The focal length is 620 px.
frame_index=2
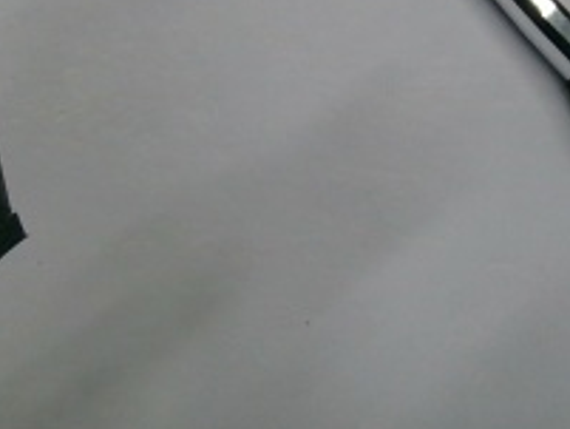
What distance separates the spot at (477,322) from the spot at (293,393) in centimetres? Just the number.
5
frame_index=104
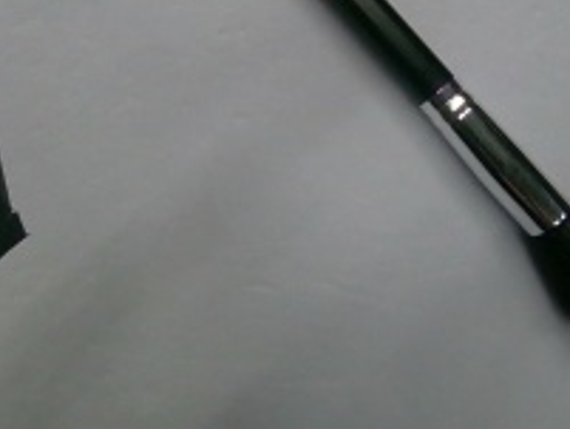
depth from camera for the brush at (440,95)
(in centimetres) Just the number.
16
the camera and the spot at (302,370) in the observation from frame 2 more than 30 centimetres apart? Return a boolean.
false
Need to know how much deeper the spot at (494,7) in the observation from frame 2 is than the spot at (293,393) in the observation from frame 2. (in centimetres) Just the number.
5
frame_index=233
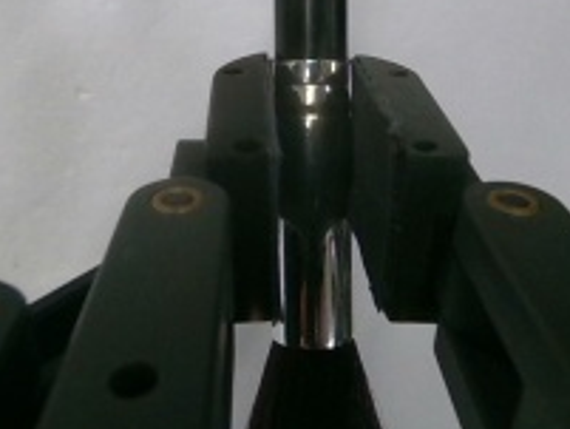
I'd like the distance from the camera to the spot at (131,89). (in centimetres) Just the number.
16
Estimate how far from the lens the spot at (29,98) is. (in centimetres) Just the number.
16
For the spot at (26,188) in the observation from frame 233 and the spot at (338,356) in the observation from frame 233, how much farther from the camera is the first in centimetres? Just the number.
5
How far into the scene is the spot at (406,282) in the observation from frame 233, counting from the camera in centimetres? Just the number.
9
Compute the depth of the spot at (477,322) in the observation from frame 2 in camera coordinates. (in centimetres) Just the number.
16
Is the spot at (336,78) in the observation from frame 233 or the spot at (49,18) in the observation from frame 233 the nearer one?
spot at (336,78) in the observation from frame 233
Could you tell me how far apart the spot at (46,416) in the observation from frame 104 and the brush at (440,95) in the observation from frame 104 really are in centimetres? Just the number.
13
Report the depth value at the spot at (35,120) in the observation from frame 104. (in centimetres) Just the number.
16
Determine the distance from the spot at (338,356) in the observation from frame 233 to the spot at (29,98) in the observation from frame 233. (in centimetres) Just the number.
11
